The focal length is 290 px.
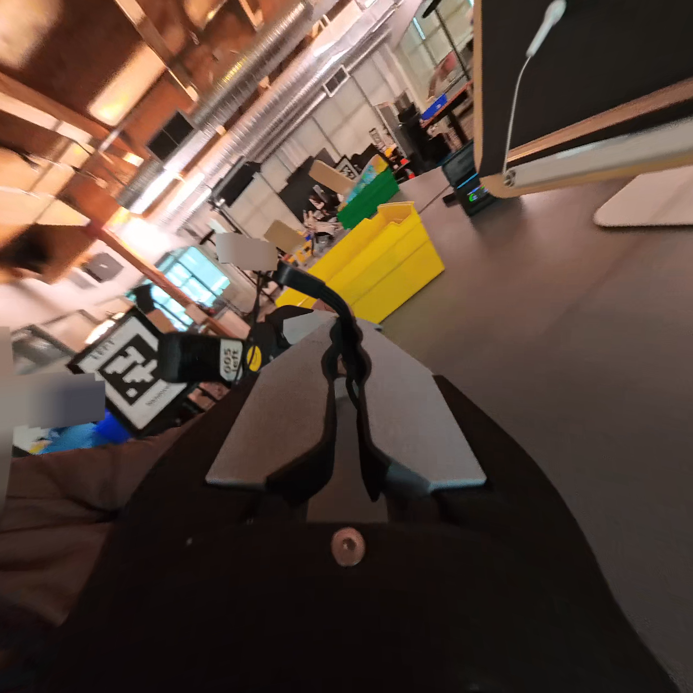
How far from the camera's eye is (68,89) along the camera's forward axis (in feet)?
9.959

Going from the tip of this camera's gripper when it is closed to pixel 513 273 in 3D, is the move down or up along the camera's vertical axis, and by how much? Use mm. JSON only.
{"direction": "up", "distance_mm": 61}

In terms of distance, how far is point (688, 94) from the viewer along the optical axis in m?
0.133

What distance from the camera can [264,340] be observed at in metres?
0.286

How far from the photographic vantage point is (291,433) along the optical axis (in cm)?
7.5

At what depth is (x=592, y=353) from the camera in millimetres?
184

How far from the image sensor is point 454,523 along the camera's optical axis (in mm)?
57

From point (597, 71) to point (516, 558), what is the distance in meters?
0.254

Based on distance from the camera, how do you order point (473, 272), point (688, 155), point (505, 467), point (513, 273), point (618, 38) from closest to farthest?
1. point (505, 467)
2. point (688, 155)
3. point (618, 38)
4. point (513, 273)
5. point (473, 272)

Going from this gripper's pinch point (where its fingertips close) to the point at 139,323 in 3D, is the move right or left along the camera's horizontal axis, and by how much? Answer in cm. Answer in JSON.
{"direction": "left", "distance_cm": 59.9}

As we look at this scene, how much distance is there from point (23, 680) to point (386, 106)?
7.136 ft

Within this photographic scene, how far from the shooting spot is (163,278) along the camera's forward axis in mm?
4886

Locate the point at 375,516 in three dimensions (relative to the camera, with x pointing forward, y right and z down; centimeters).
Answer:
(20.9, 2.1, 12.2)

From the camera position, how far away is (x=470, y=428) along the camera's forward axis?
7.7 centimetres

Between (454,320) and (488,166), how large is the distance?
14.5 cm

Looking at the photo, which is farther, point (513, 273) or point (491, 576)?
point (513, 273)

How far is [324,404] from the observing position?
0.275 feet

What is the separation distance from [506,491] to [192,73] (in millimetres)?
5688

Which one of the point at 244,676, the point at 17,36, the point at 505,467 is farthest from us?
the point at 17,36

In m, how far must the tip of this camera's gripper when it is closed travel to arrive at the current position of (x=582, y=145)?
0.190

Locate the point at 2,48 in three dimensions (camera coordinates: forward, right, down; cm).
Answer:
(236.9, -280.2, -243.1)

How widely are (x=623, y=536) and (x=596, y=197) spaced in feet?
1.045

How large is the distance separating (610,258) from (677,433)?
0.505 feet

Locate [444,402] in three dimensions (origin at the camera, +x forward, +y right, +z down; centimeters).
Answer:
(8.5, 2.8, 1.6)

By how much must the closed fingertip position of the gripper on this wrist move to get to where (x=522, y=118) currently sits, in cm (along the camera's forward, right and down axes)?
(6.9, 13.4, -16.0)

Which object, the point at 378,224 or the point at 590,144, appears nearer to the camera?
the point at 590,144
